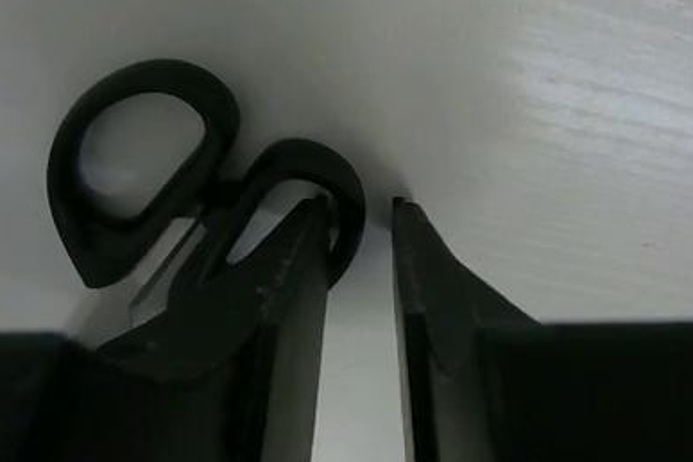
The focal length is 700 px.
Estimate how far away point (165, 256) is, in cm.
15.3
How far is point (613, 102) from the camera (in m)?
0.13
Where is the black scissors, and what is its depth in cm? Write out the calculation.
Location: (106, 244)
Edge pixels: (50, 196), (345, 160)
Apparent size = sqrt((345 - 50)**2 + (196 - 160)**2) = 297 px
Physical size ~ 6.2 cm
Depth = focal length * physical size / apparent size = 700 * 6.2 / 297 = 14.6 cm
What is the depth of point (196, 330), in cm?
8.0
